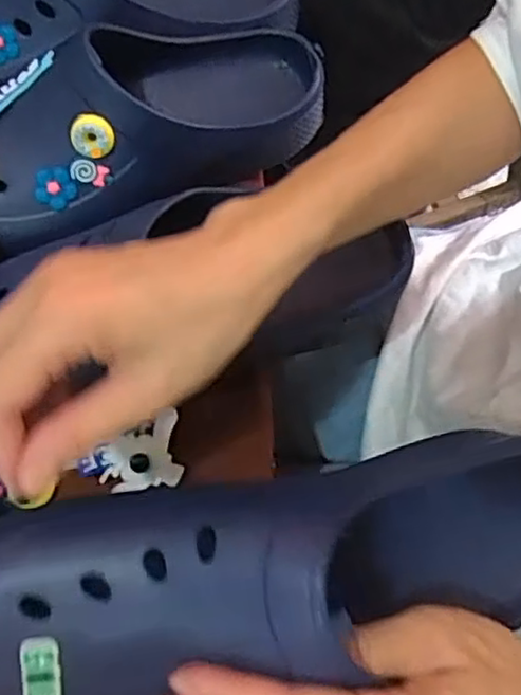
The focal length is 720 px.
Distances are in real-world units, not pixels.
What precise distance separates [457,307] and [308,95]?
178 millimetres

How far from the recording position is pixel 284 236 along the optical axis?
285mm

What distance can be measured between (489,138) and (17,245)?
271 mm

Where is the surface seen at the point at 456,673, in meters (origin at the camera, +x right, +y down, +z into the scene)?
(0.072, 0.118, 0.284)

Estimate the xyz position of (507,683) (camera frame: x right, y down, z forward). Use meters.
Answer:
(0.091, 0.122, 0.285)

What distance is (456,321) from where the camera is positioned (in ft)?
1.618

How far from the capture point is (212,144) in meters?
0.424

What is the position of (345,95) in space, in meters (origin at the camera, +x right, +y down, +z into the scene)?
(0.075, -0.228, 0.627)

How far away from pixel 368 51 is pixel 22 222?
0.356m

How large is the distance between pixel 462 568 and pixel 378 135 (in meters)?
0.209

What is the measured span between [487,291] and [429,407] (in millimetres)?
102

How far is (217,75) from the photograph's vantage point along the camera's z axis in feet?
1.516

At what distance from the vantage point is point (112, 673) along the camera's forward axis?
0.938 ft

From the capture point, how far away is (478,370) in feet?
1.499

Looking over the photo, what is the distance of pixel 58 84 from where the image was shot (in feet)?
1.330

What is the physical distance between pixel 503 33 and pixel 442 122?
0.065 metres

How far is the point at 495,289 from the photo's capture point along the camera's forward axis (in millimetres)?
503

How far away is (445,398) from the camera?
1.498 ft
